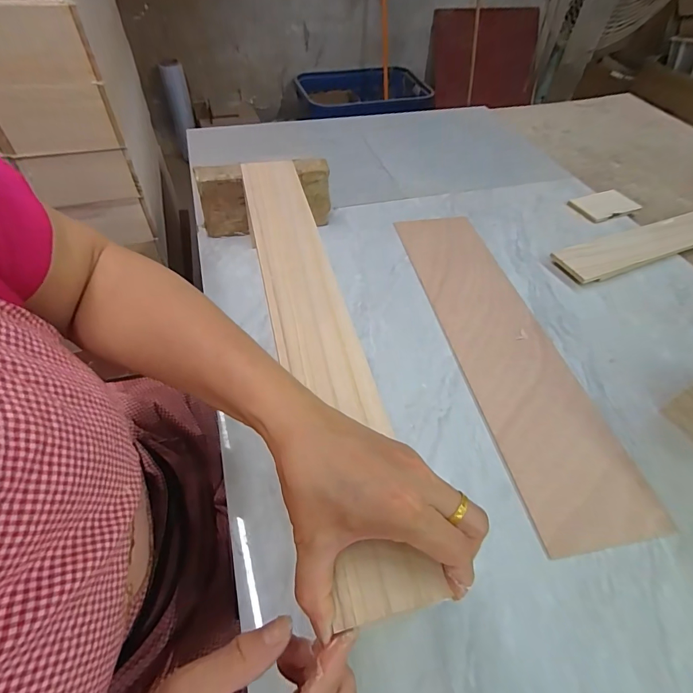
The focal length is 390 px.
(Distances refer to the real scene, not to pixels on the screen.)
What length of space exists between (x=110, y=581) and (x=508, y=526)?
33.4cm

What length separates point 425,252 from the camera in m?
0.665

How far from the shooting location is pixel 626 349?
537 millimetres

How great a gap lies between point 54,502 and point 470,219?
0.727 metres

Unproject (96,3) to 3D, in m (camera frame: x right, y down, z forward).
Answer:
(-0.464, -0.635, 0.725)

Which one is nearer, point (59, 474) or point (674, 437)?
point (59, 474)

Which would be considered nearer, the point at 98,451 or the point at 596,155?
the point at 98,451

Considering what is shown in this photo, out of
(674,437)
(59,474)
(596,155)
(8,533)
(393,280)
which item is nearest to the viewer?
(8,533)

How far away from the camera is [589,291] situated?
61.4 centimetres

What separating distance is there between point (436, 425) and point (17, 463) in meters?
0.381

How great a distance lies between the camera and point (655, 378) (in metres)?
0.511

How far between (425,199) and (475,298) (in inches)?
11.56

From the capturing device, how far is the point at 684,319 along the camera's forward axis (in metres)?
0.583

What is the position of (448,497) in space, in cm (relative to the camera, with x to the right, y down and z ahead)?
(6.0, 8.9, 23.0)

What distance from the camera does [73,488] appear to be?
7.41 inches

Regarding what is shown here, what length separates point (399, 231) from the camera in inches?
27.89

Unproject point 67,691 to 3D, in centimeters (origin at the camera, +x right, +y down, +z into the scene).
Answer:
(-12.6, 15.6, 17.7)

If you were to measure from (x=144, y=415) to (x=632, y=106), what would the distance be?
4.794ft

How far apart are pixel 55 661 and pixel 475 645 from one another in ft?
0.981

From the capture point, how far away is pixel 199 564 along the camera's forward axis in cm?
43.6

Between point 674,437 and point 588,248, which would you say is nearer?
point 674,437

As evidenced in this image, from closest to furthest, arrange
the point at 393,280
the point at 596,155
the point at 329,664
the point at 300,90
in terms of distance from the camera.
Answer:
the point at 329,664
the point at 393,280
the point at 596,155
the point at 300,90

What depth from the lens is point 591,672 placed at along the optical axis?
1.037 feet
